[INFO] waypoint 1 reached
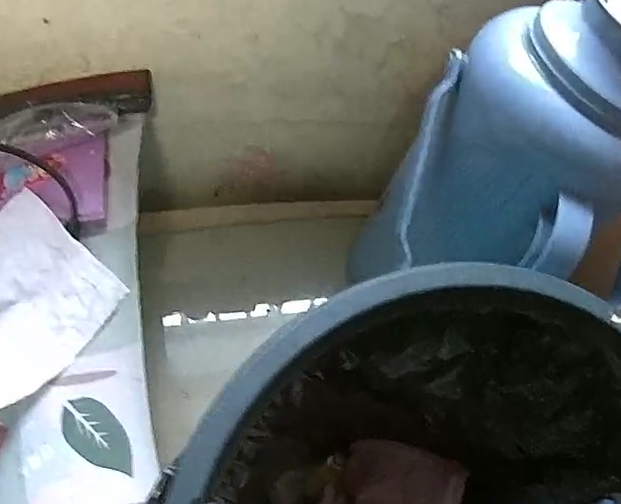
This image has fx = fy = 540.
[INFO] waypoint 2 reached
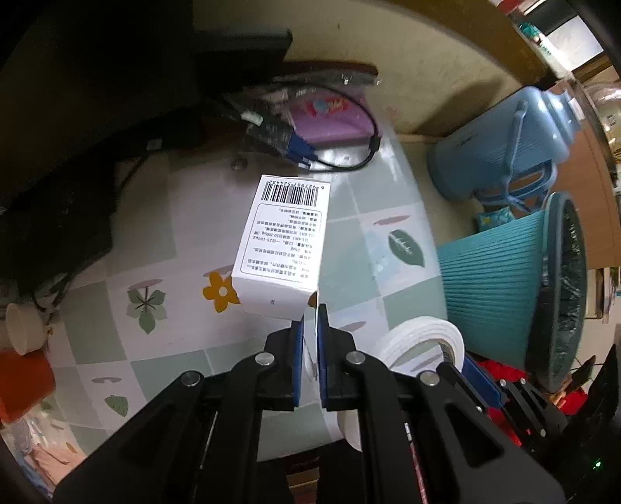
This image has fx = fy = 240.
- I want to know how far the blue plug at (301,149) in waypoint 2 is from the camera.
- around 23.3 centimeters
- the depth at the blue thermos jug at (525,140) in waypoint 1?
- around 27.6 centimeters
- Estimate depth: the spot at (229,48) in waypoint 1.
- around 42.6 centimeters
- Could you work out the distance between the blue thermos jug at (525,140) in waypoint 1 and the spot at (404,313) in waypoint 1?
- around 13.4 centimeters
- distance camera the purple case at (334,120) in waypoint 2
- around 26.6 centimeters
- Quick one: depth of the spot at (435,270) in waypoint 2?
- around 28.6 centimeters
